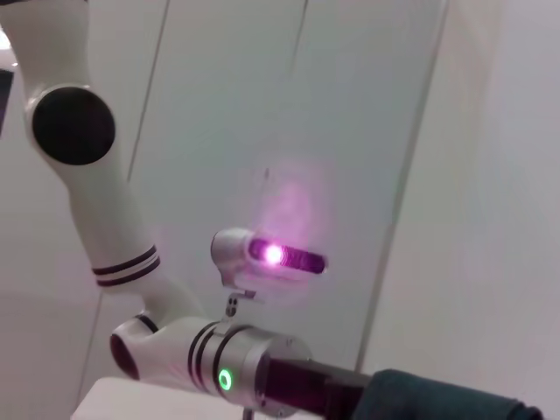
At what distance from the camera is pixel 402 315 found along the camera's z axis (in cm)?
107.9

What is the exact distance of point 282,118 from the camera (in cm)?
125.3

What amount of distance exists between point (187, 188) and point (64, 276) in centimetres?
34.1

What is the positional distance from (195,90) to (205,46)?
4.05 inches

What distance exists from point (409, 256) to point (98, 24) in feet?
2.854

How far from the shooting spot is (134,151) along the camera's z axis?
4.047 feet

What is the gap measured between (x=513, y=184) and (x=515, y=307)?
0.183 meters

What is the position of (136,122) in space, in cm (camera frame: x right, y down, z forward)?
(-34.6, -21.0, 123.1)

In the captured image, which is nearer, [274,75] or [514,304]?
[514,304]

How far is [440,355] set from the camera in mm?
892

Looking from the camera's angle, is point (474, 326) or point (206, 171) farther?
point (206, 171)

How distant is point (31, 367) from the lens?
122.5cm

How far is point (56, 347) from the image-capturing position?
4.008 feet

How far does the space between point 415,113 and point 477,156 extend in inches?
14.38

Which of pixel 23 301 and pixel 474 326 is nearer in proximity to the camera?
pixel 474 326

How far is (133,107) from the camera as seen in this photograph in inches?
48.49

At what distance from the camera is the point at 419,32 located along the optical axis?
1261 millimetres

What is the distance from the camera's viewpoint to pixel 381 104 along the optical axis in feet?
4.153

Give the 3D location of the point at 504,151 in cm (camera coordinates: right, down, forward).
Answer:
(33.8, -9.4, 82.4)

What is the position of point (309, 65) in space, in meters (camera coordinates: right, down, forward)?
(0.056, -0.347, 1.248)

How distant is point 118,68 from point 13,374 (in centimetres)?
74.4
